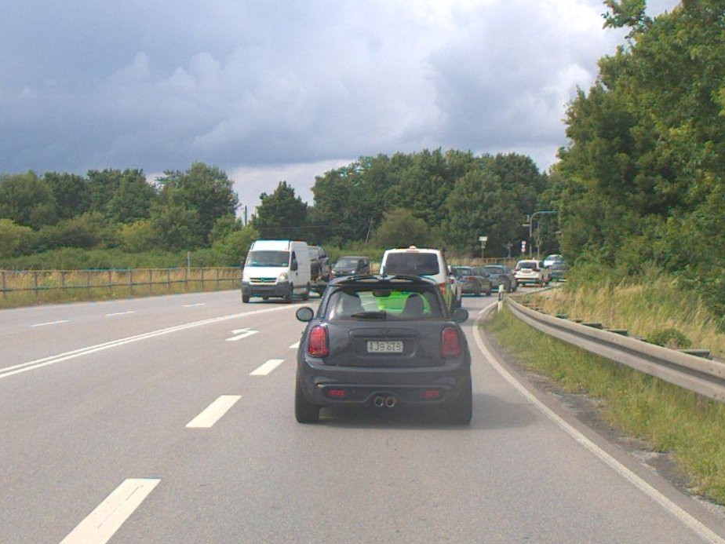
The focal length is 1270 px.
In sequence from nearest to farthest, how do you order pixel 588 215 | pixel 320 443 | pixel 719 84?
pixel 320 443, pixel 719 84, pixel 588 215

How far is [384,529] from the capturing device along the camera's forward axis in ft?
24.6

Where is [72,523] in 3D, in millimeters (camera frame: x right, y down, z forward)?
(-1708, 1417, 7434)

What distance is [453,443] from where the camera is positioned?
11.0 meters

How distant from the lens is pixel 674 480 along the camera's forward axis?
9134 millimetres

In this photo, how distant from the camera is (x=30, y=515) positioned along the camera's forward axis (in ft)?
25.1

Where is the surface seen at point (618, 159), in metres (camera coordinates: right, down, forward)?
(9.13, -3.81, 45.41)

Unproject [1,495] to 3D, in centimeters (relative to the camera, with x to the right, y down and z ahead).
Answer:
(-237, 141, 828)

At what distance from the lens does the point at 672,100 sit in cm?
1615

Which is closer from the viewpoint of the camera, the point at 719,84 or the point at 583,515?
the point at 583,515

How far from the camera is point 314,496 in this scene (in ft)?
27.5

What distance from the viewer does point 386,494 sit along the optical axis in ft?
27.9

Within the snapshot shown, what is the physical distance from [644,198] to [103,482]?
38.1m

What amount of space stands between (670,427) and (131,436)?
4.77 m

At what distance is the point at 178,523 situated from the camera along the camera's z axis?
7.40 metres

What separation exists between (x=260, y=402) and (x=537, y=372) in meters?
5.93

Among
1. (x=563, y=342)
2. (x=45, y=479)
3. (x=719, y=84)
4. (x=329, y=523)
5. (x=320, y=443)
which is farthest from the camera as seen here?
(x=563, y=342)

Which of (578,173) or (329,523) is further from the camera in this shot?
(578,173)

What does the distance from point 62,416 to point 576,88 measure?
37449mm

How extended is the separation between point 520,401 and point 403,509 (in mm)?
6698

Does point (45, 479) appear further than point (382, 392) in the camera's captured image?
No

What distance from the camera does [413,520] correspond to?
7772 mm

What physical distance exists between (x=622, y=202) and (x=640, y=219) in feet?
5.81
